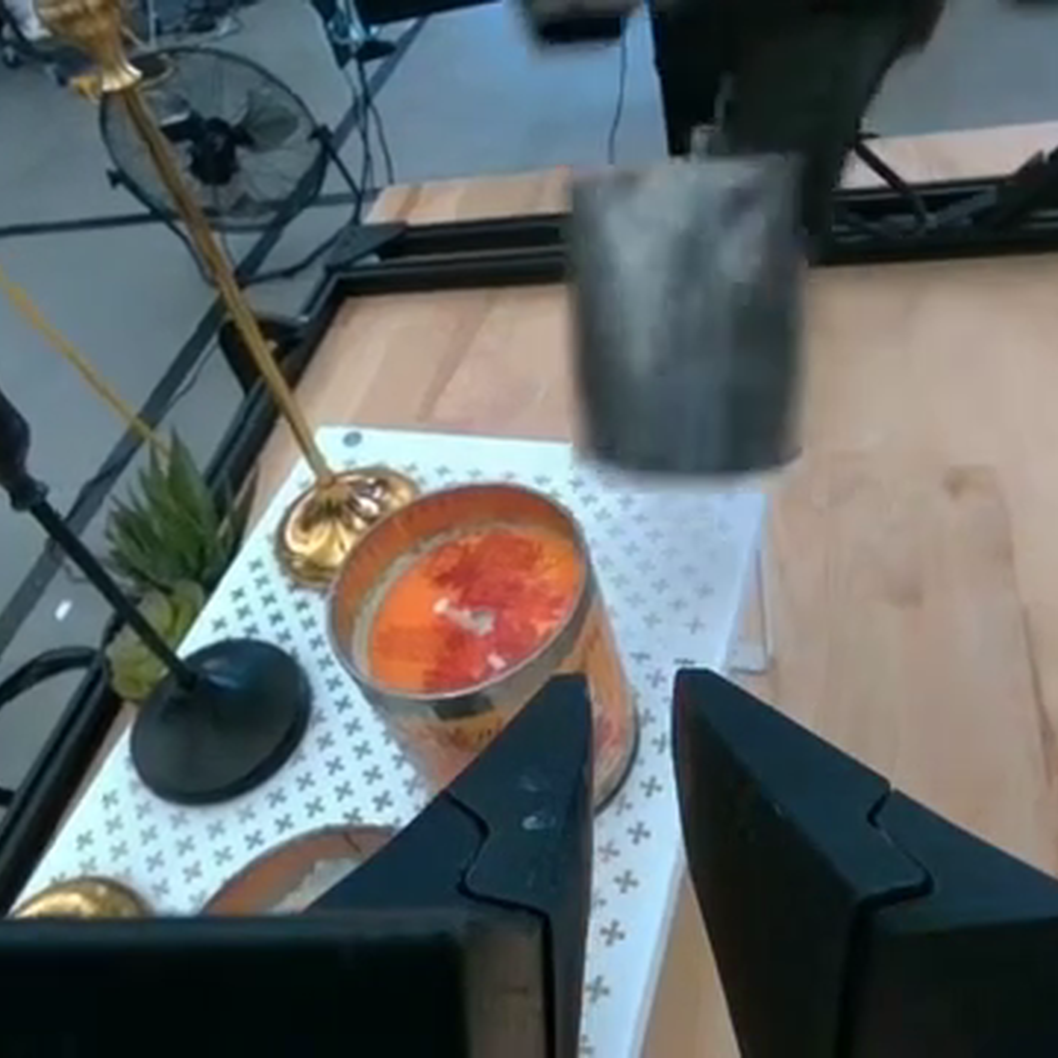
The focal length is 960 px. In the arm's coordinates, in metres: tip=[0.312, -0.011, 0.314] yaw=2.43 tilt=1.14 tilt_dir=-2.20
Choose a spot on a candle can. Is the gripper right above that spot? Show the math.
Candle can: at (471, 618)
Where the gripper would land: below the image
Gap right in the image ≈ -0.048 m
Gap up in the image ≈ 0.109 m
Image right, in the arm's axes = (cos(yaw), sin(yaw)) = (cos(2.43), sin(2.43)) = (-0.757, 0.653)
Image up, in the arm's axes = (-sin(yaw), cos(yaw)) = (-0.653, -0.757)
Move = gap right × image right + gap up × image up = -0.048 × (-0.757, 0.653) + 0.109 × (-0.653, -0.757) = (-0.035, -0.114) m
Goal = tip + move = (0.312, -0.011) + (-0.035, -0.114) = (0.277, -0.125) m
Length of the move = √((-0.035)² + (-0.114)²) = 0.119 m
Lined up (within 0.02 m)? 0.119 ≥ 0.02, so no
